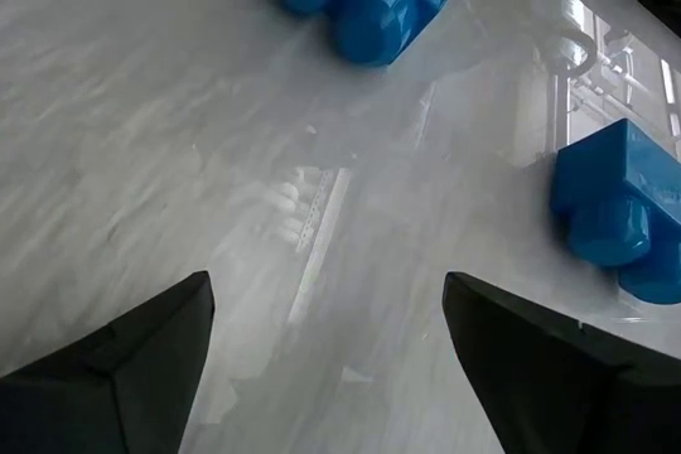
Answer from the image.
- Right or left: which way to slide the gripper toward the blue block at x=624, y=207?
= right
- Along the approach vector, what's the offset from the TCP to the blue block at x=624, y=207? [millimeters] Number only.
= 60
